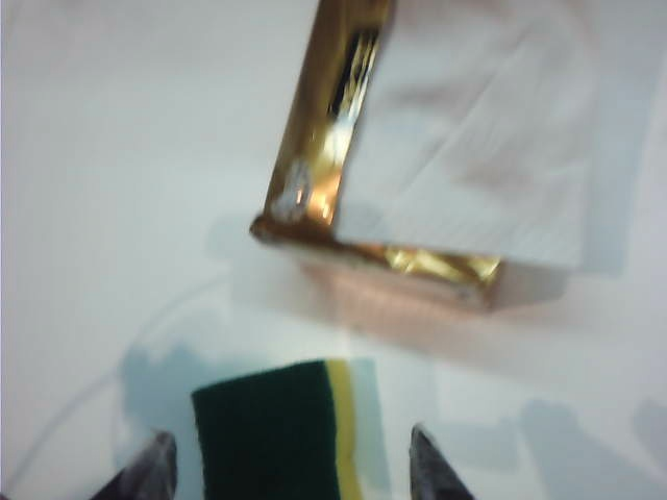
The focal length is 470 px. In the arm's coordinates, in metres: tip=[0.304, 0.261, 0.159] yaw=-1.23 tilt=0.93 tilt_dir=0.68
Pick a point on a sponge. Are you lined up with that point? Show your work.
Sponge: pixel (276, 439)
Spot straight below the gripper: (441, 417)
Offset right in the picture ~ -0.065 m
Offset up in the picture ~ -0.010 m
Picture right, in the arm's axes = (cos(yaw), sin(yaw)) = (cos(-1.23), sin(-1.23)) = (0.334, -0.942)
Picture up, in the arm's axes = (-sin(yaw), cos(yaw)) = (0.942, 0.334)
Move = offset right * picture right + offset up * picture up = -0.065 * (0.334, -0.942) + (-0.010) * (0.942, 0.334) = (-0.031, 0.058) m
Goal = tip + move = (0.304, 0.261) + (-0.031, 0.058) = (0.273, 0.319) m
Length of the move = sqrt((-0.031)**2 + 0.058**2) = 0.066 m
Lined up (within 0.02 m)? 0.066 >= 0.02, so no
